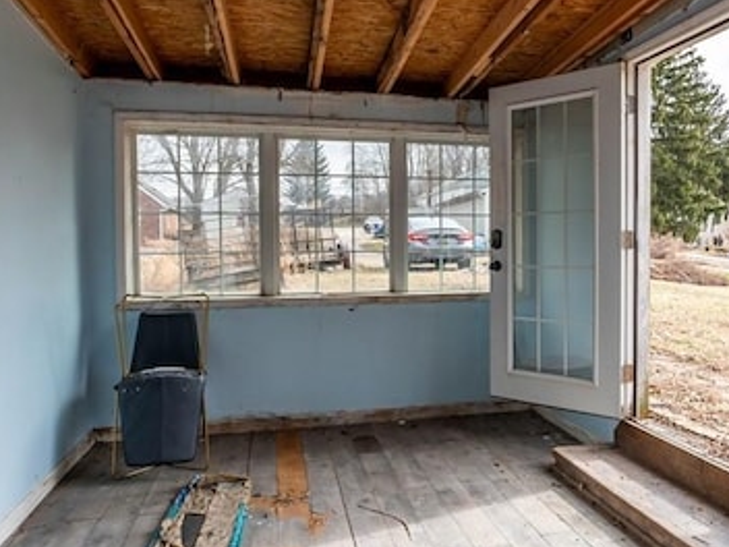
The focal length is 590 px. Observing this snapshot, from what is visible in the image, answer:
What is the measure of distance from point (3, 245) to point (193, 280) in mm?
1448

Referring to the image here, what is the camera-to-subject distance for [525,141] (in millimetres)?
3618

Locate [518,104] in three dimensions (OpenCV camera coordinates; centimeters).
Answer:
(97, -105, 358)

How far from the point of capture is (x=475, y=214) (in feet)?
14.4

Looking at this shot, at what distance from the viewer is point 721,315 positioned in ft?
21.3

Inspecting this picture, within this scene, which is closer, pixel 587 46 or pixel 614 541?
pixel 614 541

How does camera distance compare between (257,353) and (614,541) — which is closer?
(614,541)

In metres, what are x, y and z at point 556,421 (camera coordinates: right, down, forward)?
(1.36, 1.03, 4.02)

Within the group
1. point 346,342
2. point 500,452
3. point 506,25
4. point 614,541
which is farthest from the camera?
point 346,342

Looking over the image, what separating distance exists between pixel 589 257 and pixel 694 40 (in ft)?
4.05

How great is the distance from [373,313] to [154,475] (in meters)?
1.66

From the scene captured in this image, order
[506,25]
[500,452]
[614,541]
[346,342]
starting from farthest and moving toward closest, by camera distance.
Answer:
[346,342] → [500,452] → [506,25] → [614,541]

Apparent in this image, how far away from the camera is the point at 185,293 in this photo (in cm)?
417

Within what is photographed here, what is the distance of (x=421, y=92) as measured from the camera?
432cm

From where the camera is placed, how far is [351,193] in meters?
4.27

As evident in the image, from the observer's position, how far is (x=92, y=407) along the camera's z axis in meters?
3.95

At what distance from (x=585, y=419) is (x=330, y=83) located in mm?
2845

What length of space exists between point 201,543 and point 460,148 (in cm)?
309

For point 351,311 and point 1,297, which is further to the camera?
point 351,311

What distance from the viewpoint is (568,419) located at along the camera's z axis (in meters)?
3.88

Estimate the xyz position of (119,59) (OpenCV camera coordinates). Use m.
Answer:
(-1.47, -1.32, 3.86)

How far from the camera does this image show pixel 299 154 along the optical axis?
4.21 m

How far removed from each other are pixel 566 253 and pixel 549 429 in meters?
1.29
